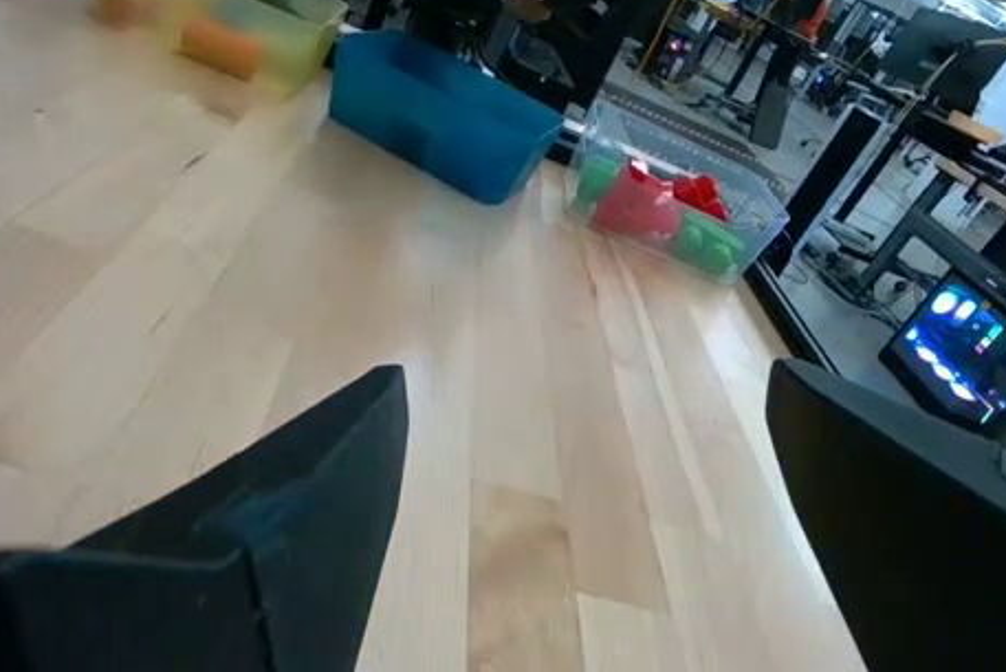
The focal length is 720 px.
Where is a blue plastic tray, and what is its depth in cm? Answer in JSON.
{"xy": [450, 120], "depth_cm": 56.8}
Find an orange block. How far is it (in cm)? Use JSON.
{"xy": [214, 42], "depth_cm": 57.6}
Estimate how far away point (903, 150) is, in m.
4.03
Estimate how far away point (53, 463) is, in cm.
24.2
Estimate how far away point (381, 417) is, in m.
0.09
